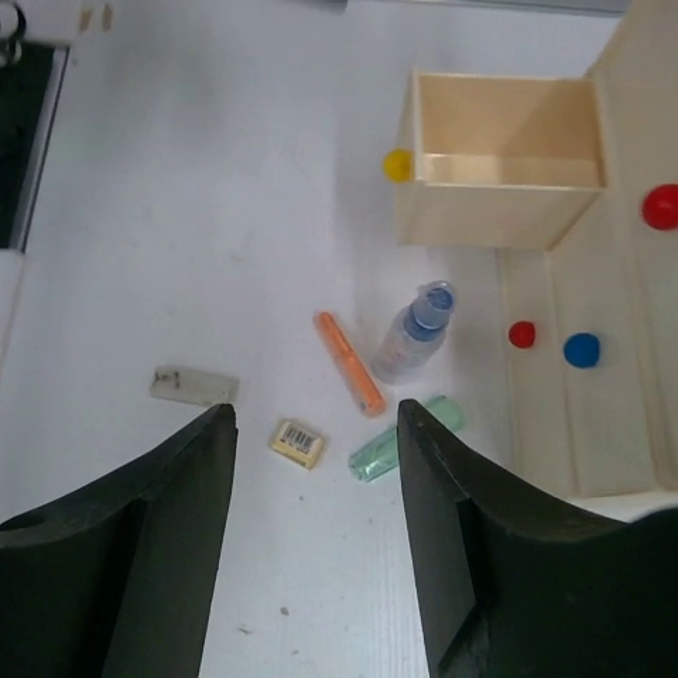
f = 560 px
If I stand where the camera is, which way do I move my hand to go from the blue knob @ (582, 346) to the yellow knob @ (397, 163), right or left? -> Left
In top-left-origin pixel coordinates, is the y of the yellow knob @ (397, 163) minus the y of the blue knob @ (582, 346) positive or negative? -> Negative
Which horizontal direction in the camera image points from the blue knob @ (582, 346) toward the yellow knob @ (397, 163): left or right? -> Left
